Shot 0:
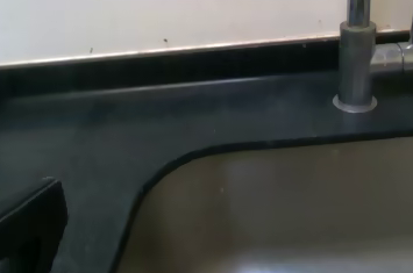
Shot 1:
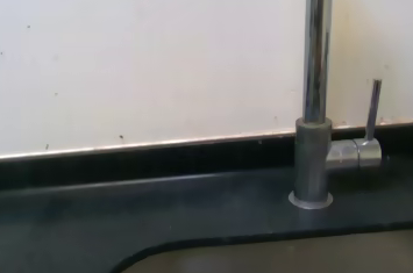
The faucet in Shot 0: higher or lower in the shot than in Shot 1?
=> higher
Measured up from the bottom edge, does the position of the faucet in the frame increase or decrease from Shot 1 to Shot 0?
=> increase
